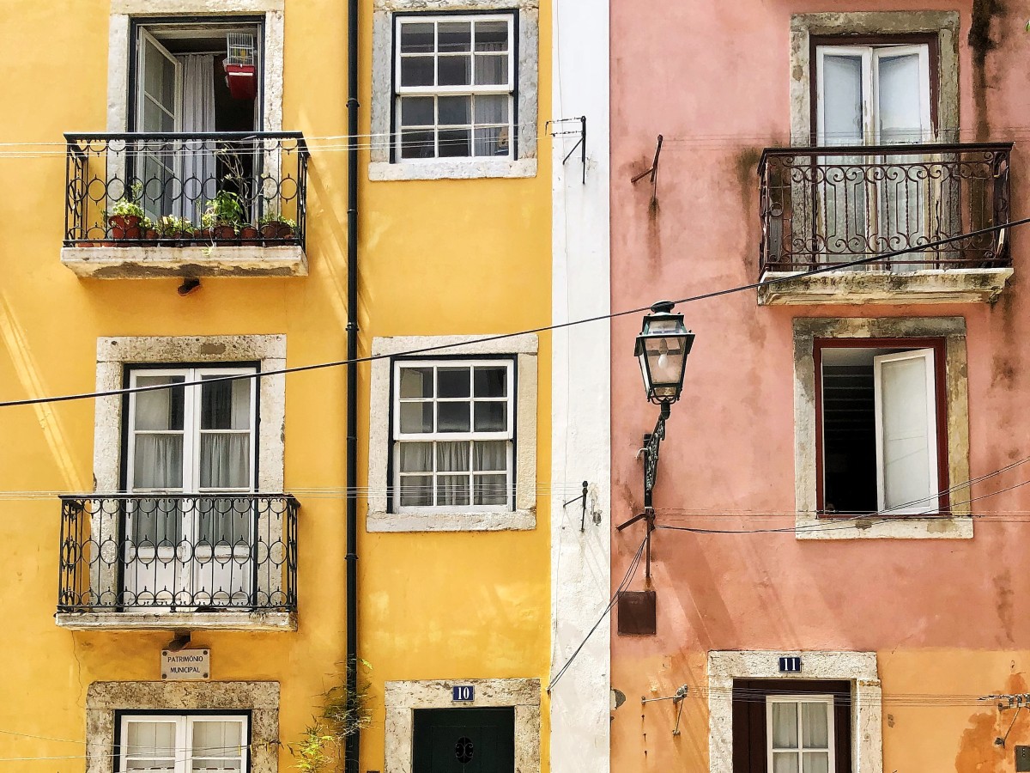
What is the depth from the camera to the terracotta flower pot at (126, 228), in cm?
869.5
